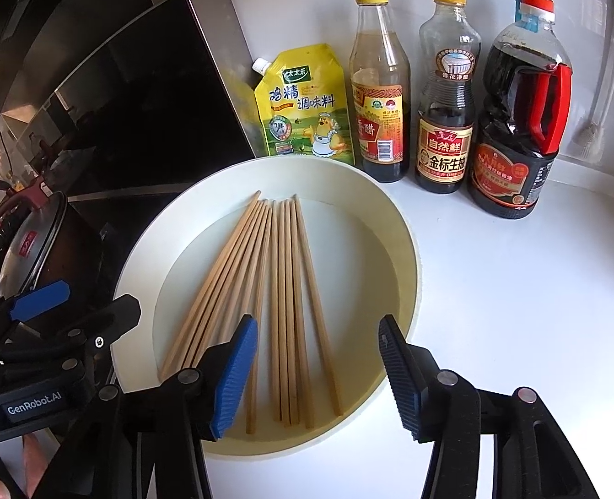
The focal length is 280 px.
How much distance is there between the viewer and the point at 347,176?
268 mm

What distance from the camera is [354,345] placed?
222 millimetres

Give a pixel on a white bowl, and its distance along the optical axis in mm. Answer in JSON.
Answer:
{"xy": [401, 239], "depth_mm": 223}

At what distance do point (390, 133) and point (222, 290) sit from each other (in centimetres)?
24.7

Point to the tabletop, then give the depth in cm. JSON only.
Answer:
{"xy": [522, 312], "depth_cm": 21.5}

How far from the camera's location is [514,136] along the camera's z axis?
0.678ft

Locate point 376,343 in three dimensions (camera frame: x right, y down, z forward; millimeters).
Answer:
(57, 77, 218)

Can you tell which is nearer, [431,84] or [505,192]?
[431,84]

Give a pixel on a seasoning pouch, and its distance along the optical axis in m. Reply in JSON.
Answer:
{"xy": [305, 106], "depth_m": 0.341}

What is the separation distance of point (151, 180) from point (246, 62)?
0.951 feet

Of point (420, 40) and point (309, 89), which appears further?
point (309, 89)

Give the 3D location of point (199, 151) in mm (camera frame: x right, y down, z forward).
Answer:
(-159, -145, 376)

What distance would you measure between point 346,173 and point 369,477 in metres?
0.278

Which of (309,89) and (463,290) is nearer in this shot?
(463,290)

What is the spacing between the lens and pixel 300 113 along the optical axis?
0.347 meters

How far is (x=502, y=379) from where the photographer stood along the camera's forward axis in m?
0.188

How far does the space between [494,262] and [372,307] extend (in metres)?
0.150

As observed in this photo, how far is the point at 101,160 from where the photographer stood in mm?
455

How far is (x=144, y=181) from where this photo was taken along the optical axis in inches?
18.67

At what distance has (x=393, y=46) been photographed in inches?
8.40
